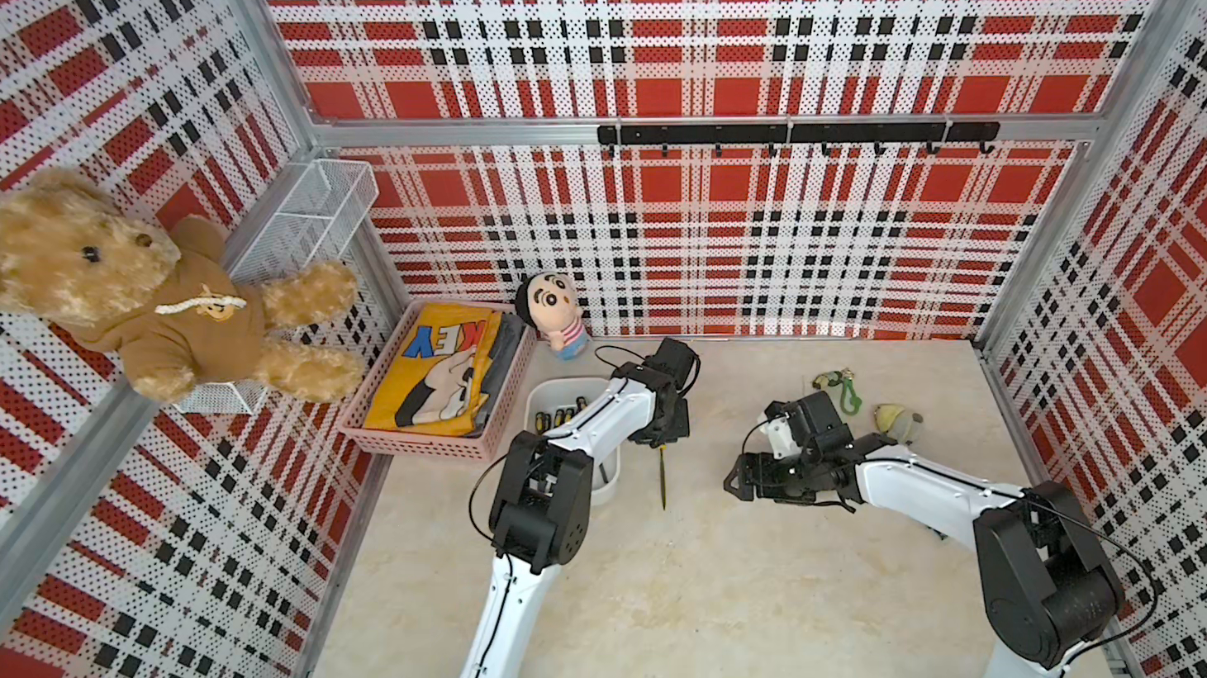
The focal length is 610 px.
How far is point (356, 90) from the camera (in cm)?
88.3
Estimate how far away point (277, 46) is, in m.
0.820
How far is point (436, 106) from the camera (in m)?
0.903
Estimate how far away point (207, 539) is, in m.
0.726
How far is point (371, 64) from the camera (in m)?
0.856
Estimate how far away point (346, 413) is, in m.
1.028
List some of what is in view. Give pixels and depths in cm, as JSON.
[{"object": "black yellow file tool", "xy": [661, 462], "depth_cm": 104.7}, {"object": "white plastic storage box", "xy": [545, 394], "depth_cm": 107.9}, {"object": "green camouflage keychain toy", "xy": [821, 381], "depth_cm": 115.5}, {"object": "brown teddy bear", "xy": [182, 314], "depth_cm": 56.0}, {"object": "pink perforated basket", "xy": [430, 377], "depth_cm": 108.6}, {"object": "yellow printed cloth bag", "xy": [439, 372], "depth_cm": 109.1}]
